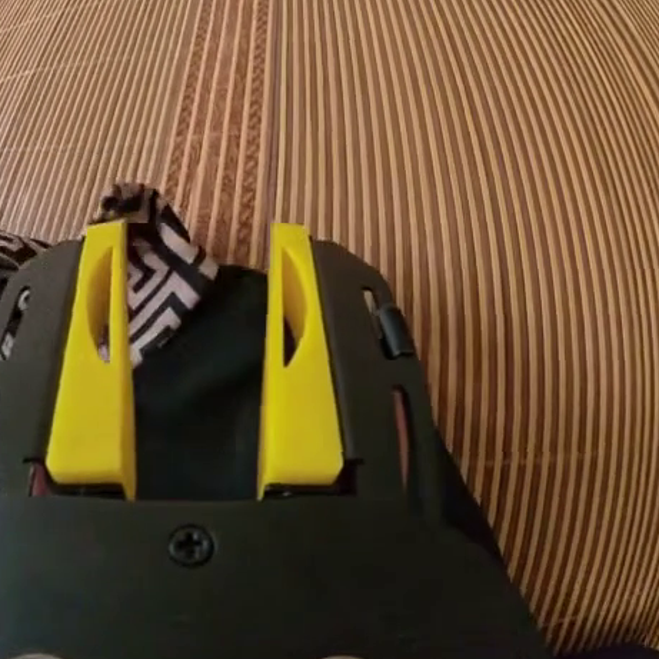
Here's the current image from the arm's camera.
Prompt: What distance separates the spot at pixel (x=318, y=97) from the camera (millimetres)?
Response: I'd estimate 297 millimetres.

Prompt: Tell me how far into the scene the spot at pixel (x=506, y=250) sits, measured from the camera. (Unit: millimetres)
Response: Depth: 276 millimetres.

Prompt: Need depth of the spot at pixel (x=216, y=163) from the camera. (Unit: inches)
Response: Approximately 11.2 inches.

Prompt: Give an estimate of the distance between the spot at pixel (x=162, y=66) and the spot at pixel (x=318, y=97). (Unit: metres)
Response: 0.163 metres

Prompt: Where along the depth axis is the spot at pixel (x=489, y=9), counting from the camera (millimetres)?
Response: The depth is 317 millimetres.

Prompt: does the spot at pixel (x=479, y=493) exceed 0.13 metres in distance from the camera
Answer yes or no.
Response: yes

